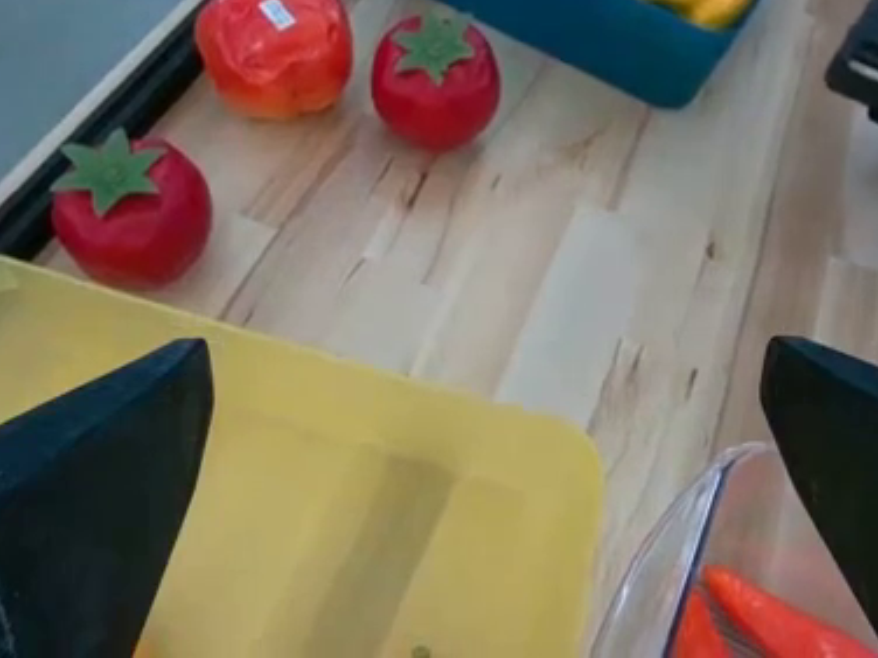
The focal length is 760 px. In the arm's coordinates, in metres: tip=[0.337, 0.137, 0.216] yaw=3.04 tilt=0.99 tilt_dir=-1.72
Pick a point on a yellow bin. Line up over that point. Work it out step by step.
Yellow bin: at (248, 446)
Spot straight below the gripper: (403, 639)
Offset right in the picture ~ -0.067 m
Offset up in the picture ~ 0.072 m
Picture right, in the arm's axes = (cos(yaw), sin(yaw)) = (cos(3.04), sin(3.04)) = (-0.995, 0.101)
Picture up, in the arm's axes = (-sin(yaw), cos(yaw)) = (-0.101, -0.995)
Move = offset right * picture right + offset up * picture up = -0.067 * (-0.995, 0.101) + 0.072 * (-0.101, -0.995) = (0.059, -0.078) m
Target = tip + move = (0.337, 0.137) + (0.059, -0.078) = (0.396, 0.059) m
Distance to move = sqrt(0.059**2 + (-0.078)**2) = 0.098 m
Lined up already (within 0.02 m)? 0.098 >= 0.02, so no
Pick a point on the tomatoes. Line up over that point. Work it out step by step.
Tomatoes: at (435, 78)
Spot straight below the gripper: (403, 639)
Offset right in the picture ~ 0.008 m
Offset up in the picture ~ 0.232 m
Picture right, in the arm's axes = (cos(yaw), sin(yaw)) = (cos(3.04), sin(3.04)) = (-0.995, 0.101)
Picture up, in the arm's axes = (-sin(yaw), cos(yaw)) = (-0.101, -0.995)
Move = offset right * picture right + offset up * picture up = 0.008 * (-0.995, 0.101) + 0.232 * (-0.101, -0.995) = (-0.031, -0.230) m
Target = tip + move = (0.337, 0.137) + (-0.031, -0.230) = (0.306, -0.093) m
Distance to move = sqrt((-0.031)**2 + (-0.230)**2) = 0.232 m
Lined up already (within 0.02 m)? 0.232 >= 0.02, so no
